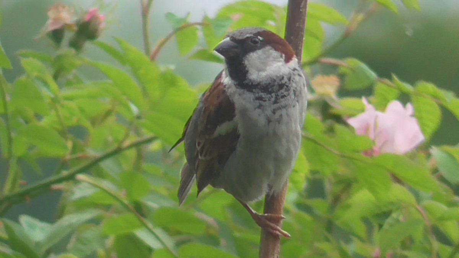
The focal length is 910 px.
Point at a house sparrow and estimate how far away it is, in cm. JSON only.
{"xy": [248, 123], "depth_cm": 57.1}
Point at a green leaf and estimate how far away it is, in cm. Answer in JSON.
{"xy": [408, 171], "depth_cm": 52.4}
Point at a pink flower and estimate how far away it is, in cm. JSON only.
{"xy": [388, 128], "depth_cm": 56.2}
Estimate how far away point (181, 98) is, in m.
0.537
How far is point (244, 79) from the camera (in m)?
0.569
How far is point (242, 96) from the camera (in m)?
0.571
